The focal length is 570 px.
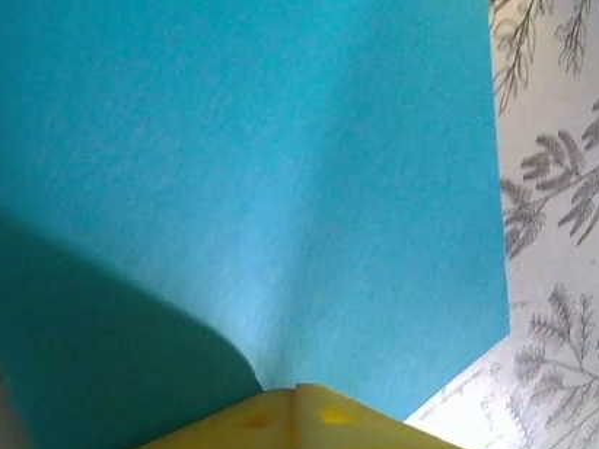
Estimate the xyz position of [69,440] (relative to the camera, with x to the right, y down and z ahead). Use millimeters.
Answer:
(-29, 27, 70)

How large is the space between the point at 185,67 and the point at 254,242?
2.6cm

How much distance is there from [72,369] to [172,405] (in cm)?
1.6

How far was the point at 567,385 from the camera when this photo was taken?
167 mm

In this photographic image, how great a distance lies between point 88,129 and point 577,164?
4.78 inches

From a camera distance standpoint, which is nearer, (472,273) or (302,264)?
(302,264)

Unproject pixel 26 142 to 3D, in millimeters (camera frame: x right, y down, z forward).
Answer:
(-29, -9, 60)

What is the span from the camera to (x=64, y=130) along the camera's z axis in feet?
0.204

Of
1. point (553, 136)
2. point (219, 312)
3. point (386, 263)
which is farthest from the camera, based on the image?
point (553, 136)

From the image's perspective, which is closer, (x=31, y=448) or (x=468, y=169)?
(x=31, y=448)

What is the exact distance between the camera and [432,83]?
0.327 feet

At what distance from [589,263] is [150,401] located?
0.130m

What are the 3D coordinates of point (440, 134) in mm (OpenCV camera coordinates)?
(26, -16, 104)

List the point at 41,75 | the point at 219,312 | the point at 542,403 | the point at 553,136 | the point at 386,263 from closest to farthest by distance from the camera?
the point at 41,75, the point at 219,312, the point at 386,263, the point at 553,136, the point at 542,403

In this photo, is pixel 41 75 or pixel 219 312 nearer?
pixel 41 75

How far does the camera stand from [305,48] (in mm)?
81

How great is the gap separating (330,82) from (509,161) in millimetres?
55

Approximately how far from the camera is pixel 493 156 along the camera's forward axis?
0.117 meters

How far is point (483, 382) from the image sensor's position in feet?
0.444

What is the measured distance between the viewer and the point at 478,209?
117 mm

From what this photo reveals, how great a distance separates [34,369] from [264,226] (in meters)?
0.035

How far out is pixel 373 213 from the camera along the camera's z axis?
3.83 inches

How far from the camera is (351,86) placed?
0.088m
